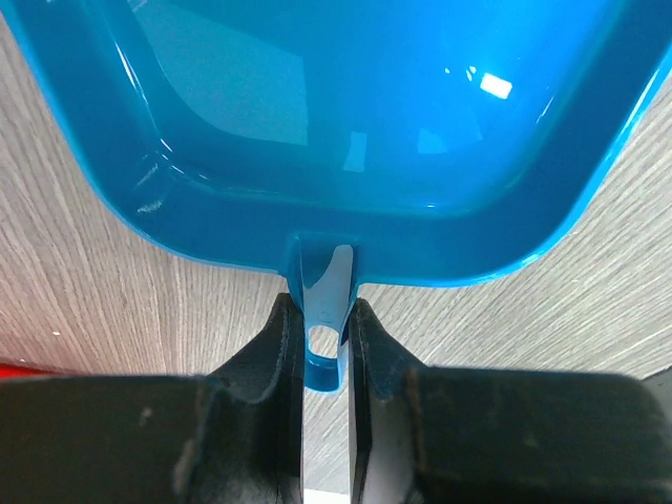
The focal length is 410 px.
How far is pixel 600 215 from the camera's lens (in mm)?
122

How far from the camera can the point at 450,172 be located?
11.5cm

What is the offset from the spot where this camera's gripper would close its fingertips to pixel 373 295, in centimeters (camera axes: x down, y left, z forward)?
(-0.2, -1.8, 1.3)

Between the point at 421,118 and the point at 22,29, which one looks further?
the point at 421,118

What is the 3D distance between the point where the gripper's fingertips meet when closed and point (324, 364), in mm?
25

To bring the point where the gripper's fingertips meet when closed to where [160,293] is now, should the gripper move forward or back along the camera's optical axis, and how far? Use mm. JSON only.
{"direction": "forward", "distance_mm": 24}

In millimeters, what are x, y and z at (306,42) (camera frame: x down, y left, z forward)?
(-48, 7, 93)

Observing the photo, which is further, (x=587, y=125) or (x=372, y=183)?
(x=372, y=183)

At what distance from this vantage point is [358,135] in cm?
11.0

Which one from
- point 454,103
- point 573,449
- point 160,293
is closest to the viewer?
point 573,449

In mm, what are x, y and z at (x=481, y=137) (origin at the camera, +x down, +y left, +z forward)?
(-31, -38, 107)

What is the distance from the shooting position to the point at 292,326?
0.110m

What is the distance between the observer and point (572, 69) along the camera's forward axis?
91 millimetres

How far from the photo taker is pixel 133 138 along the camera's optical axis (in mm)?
110

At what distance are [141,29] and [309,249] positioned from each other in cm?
6.7

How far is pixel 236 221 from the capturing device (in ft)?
0.398

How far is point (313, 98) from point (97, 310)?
0.150 meters

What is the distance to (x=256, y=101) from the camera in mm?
105

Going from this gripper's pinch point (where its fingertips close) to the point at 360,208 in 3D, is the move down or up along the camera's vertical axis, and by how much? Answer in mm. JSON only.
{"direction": "up", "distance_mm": 32}

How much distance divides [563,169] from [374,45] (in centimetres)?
5.2

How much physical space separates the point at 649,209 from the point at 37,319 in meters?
0.256

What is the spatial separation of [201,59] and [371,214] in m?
0.062

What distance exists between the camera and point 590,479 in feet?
0.097

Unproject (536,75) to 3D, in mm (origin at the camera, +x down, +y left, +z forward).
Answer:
(-41, -46, 94)

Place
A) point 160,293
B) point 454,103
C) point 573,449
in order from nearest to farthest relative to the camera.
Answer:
1. point 573,449
2. point 454,103
3. point 160,293

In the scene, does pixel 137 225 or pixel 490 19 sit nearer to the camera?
pixel 490 19
